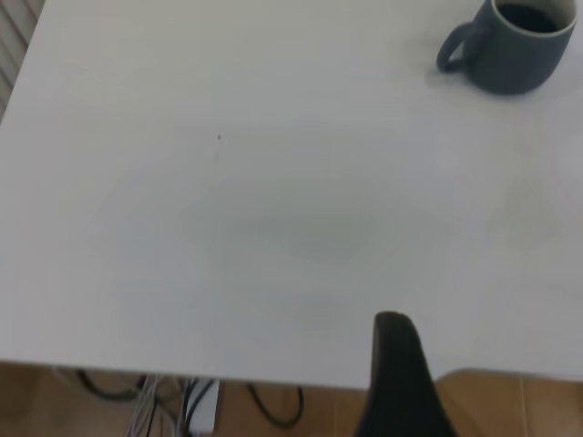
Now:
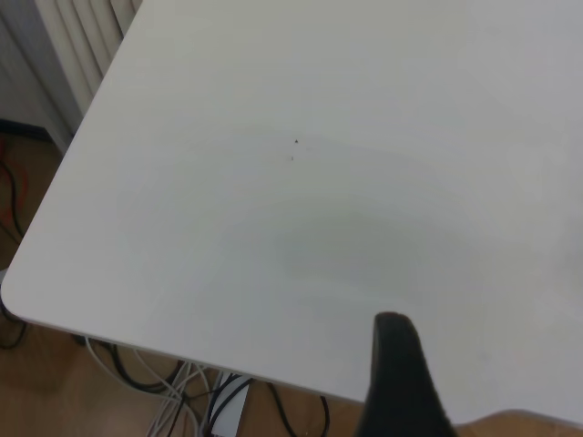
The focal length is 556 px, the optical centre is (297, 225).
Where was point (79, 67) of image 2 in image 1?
out of view
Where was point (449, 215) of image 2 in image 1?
[382, 189]
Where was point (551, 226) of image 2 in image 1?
[479, 187]
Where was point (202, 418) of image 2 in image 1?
[178, 417]
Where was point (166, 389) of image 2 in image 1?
[136, 395]
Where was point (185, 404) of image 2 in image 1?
[158, 406]
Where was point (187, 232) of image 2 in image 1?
[122, 242]
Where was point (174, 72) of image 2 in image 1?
[87, 78]
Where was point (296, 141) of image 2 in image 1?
[220, 134]
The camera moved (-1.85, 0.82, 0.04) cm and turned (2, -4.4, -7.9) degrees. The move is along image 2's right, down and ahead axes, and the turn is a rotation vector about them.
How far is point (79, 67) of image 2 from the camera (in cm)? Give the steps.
Match in image 1: out of view, so can't triangulate
Depth ≈ 89.7 cm
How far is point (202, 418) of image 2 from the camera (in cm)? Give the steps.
Match in image 1: (178, 417)
Lens distortion: small
Without the rotation = (178, 417) rotated by (-2, 4.4, 7.9) degrees = (194, 421)
Shift in x = 194 − 202 = -8 px, too small to triangulate
Depth ≈ 143.3 cm
